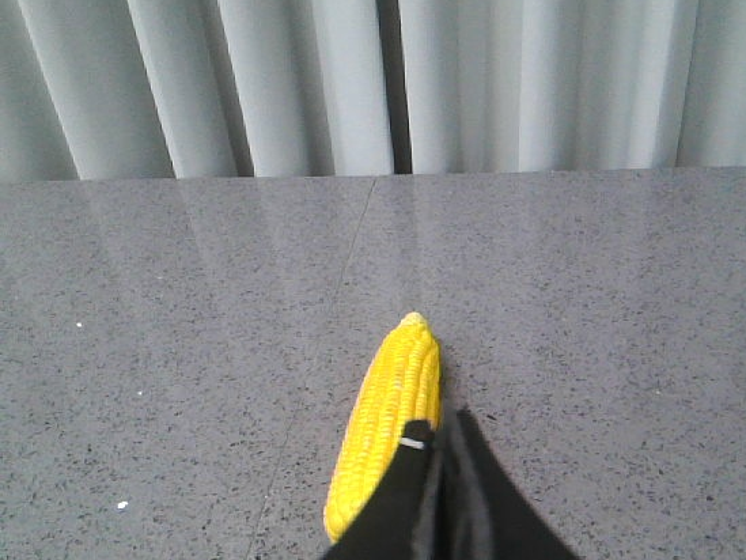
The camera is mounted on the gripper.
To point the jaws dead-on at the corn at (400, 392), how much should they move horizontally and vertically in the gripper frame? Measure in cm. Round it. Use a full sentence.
To line the gripper up with the corn at (400, 392) in its own frame, it should move 2 cm left and 11 cm down.
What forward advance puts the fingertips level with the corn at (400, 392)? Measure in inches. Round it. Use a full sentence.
For the fingertips to be even with the corn at (400, 392), the arm must advance 9 in.
